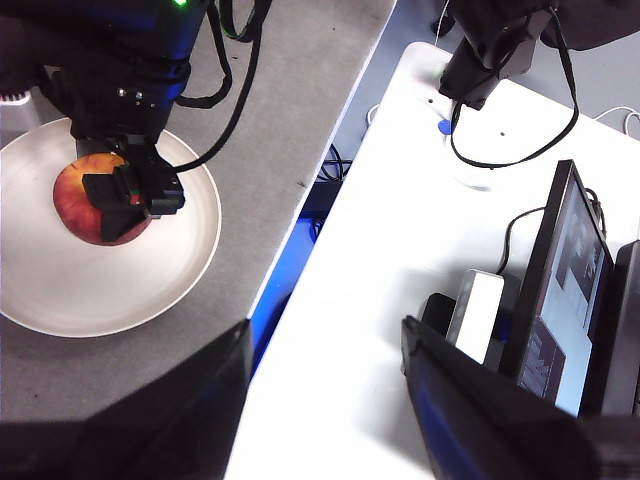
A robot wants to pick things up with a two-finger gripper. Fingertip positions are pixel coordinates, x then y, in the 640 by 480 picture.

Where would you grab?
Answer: [[441, 277], [481, 361]]

